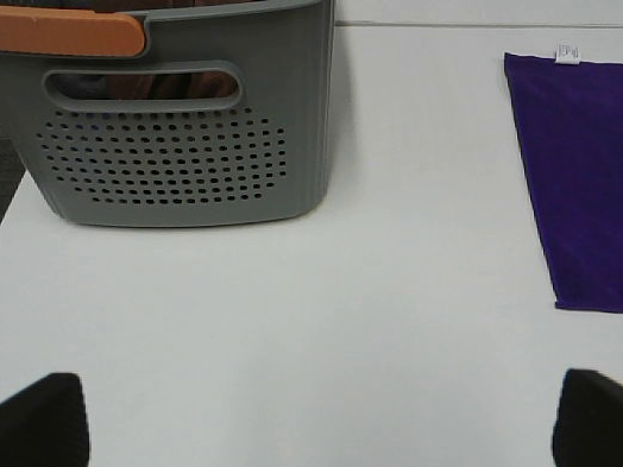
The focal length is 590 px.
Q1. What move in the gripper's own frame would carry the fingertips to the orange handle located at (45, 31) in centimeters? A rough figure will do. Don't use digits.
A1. Left by fifteen centimetres, up by seven centimetres, forward by twenty-five centimetres.

